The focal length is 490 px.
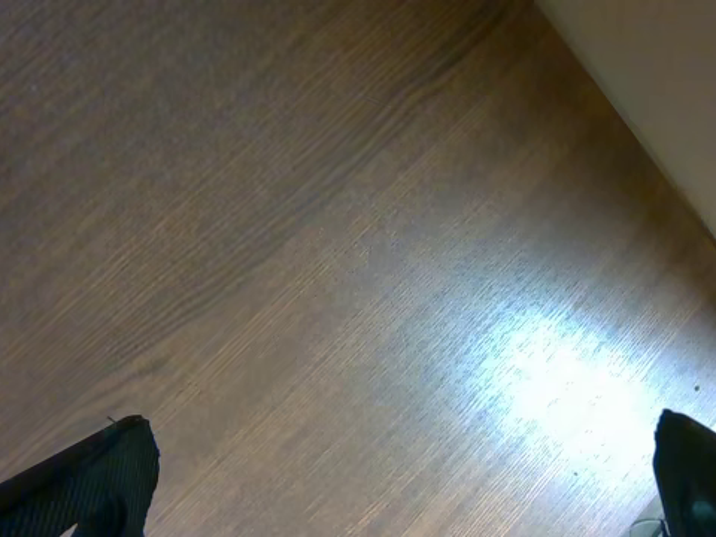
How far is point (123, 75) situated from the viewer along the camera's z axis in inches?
12.42

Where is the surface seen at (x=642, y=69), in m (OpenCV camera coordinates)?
(0.205, -0.144, 0.334)

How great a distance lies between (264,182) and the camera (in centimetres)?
33.5

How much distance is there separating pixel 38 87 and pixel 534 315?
1.235 feet

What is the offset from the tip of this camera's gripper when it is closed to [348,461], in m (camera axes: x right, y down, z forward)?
(-0.012, 0.108, 0.264)

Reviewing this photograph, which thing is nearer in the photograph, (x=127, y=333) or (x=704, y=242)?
(x=127, y=333)

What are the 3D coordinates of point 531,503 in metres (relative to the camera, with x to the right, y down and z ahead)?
(0.143, 0.193, 0.389)

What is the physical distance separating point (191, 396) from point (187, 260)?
93 millimetres

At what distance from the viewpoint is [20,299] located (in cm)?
31.4

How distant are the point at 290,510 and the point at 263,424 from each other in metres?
0.069

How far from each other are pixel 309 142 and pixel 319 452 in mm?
222

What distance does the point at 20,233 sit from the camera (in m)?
0.311

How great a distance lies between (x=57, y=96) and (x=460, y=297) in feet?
0.985

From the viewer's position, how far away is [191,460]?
0.339 m

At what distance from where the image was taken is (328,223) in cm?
34.5

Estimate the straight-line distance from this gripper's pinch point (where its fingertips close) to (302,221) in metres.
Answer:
0.259

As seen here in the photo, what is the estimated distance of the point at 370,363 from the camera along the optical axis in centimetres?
35.7

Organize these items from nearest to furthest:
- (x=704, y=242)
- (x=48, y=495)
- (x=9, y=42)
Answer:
1. (x=48, y=495)
2. (x=9, y=42)
3. (x=704, y=242)

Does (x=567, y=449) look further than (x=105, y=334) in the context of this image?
Yes

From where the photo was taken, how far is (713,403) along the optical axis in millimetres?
416

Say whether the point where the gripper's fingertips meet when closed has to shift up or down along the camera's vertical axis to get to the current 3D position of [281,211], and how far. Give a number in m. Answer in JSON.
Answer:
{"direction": "up", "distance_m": 0.074}

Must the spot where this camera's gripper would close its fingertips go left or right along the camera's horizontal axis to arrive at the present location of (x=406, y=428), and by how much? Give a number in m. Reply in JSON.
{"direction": "right", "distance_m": 0.032}

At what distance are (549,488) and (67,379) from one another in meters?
0.370

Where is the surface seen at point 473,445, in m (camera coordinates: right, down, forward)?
(0.092, 0.139, 0.376)

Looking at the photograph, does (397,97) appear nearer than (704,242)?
Yes

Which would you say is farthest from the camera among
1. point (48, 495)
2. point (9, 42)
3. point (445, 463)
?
point (445, 463)

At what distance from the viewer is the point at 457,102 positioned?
0.356m
